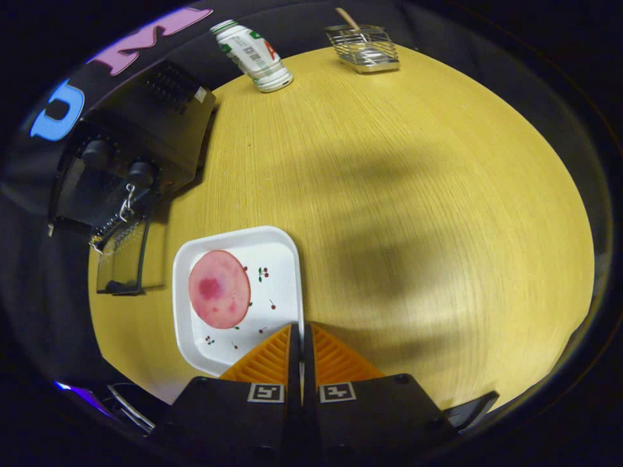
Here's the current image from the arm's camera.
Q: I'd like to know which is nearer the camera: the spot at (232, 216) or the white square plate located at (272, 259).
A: white square plate located at (272, 259)
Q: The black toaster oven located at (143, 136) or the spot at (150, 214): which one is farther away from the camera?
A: spot at (150, 214)
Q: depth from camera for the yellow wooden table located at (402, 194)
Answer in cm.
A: 15.8
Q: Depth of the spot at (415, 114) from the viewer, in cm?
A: 17.3
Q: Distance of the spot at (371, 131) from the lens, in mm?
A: 184
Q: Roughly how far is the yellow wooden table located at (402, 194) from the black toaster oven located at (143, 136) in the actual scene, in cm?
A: 26.2
